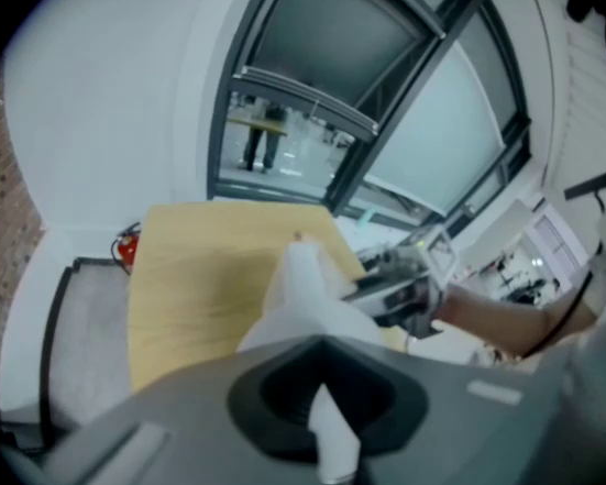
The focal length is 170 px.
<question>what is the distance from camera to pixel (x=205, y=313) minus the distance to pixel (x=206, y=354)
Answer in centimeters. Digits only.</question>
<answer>4.7</answer>
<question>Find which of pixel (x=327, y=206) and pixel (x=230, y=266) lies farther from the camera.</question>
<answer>pixel (x=327, y=206)</answer>
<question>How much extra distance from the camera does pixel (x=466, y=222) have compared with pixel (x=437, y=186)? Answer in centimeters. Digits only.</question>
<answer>63.6</answer>
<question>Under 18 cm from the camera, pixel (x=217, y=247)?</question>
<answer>no</answer>
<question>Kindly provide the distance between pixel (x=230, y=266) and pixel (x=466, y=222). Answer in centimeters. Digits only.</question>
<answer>340.1</answer>
